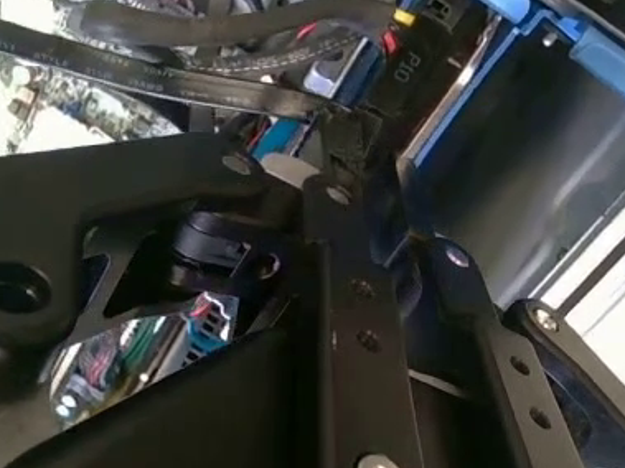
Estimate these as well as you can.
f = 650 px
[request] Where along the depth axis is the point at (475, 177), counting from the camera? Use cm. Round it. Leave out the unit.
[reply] 25
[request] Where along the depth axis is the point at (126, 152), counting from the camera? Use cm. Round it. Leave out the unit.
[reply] 10
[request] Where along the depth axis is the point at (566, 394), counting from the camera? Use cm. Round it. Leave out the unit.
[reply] 11
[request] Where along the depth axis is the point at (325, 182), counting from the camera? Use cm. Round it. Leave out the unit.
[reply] 12
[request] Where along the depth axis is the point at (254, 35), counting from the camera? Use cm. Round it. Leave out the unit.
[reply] 13
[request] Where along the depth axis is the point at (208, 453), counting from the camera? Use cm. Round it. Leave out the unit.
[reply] 7
